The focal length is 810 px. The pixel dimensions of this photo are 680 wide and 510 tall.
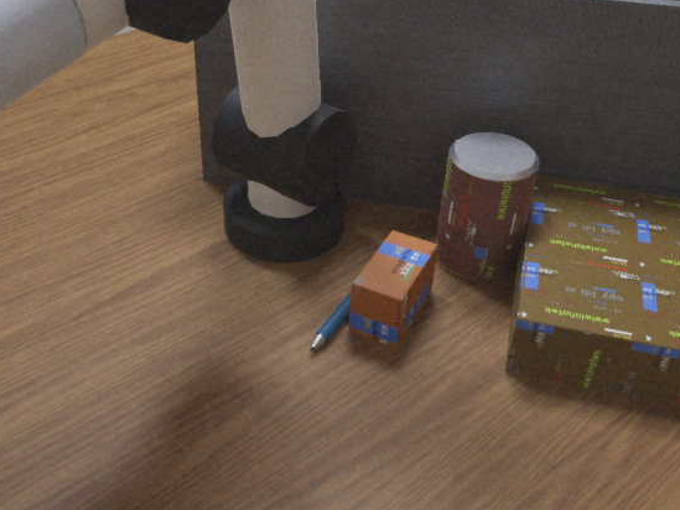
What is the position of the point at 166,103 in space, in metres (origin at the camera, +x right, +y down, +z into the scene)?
(-0.202, -0.176, 0.938)

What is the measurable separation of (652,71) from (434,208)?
0.230 meters

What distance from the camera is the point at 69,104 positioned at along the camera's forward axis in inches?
36.46

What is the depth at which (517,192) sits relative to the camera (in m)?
0.650

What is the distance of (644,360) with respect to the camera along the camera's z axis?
0.584 metres

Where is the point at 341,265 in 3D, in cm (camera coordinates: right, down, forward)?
(0.1, 0.9, 71.6)

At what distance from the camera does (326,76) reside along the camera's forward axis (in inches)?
28.42

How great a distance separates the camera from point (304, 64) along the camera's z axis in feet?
2.032

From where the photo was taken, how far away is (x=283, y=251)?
27.65 inches

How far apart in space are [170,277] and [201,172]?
16.9cm

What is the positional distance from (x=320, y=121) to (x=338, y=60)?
0.092 m

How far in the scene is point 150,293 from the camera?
674 millimetres

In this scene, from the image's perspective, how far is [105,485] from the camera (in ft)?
1.721

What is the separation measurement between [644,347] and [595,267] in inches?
3.36

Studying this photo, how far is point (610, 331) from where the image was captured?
582 mm

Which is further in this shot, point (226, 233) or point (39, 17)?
point (226, 233)

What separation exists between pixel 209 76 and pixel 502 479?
0.435 metres

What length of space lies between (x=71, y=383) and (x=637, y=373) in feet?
1.358

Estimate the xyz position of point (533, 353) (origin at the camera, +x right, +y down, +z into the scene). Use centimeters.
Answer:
(14.4, 7.3, 60.4)
